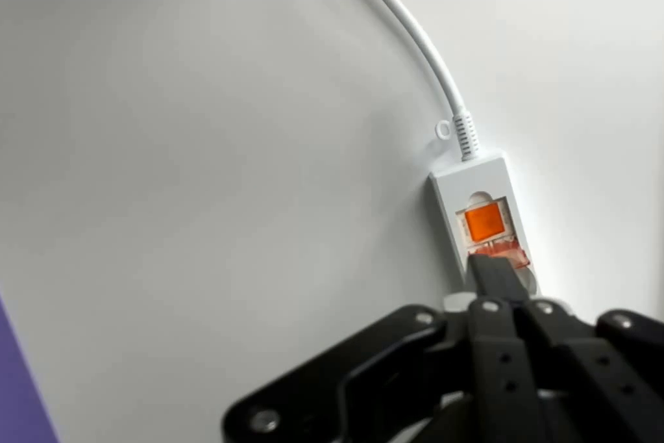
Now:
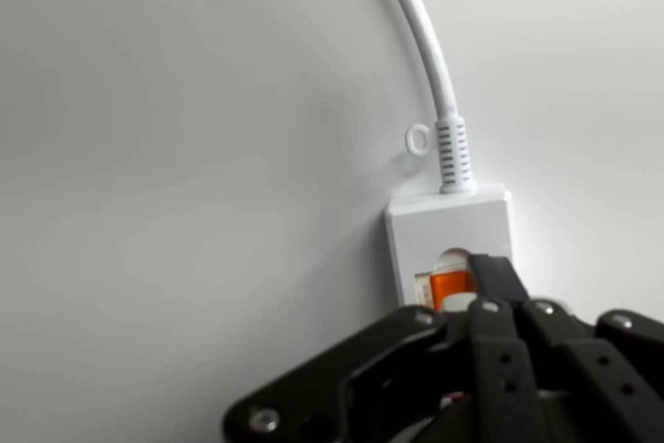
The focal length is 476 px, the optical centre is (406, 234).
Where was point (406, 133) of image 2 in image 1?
[435, 127]
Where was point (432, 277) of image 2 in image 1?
[466, 212]
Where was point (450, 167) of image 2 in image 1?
[466, 144]
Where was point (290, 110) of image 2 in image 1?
[357, 124]
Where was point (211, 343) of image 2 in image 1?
[324, 287]
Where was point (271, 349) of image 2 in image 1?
[365, 285]
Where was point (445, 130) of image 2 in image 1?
[459, 121]
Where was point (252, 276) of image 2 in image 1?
[346, 237]
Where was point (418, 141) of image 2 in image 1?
[444, 131]
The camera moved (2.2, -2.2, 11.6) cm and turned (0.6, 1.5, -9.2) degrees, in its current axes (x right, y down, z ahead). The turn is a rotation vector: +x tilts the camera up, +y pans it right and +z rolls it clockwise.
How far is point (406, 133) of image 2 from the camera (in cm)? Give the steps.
Same point in image 1: (435, 127)
Lens distortion: small
Corrected for the turn = (435, 127) rotated by (-0.6, -1.5, 9.2) degrees = (439, 137)
Disparity in x = 439 - 406 = 33 px
Pixels from centre = 439 - 406 = 33 px
Depth = (focal length * move right - pixels from centre * move ahead) / disparity = (476 * 2.2 - 33 * 11.6) / 33 = (1047.2 - 382.8) / 33 = 664.4 / 33 = 20.1 cm
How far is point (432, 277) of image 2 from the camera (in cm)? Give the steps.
Same point in image 1: (466, 212)
Lens distortion: small
Corrected for the turn = (466, 212) rotated by (-0.6, -1.5, 9.2) degrees = (456, 226)
Disparity in y = 226 - 277 = -51 px
Pixels from centre = 226 - 234 = -8 px
Depth = (focal length * move down - pixels from centre * move ahead) / disparity = (476 * (-2.2) - (-8) * 11.6) / (-51) = (-1047.2 - (-92.8)) / (-51) = -954.4 / (-51) = 18.7 cm
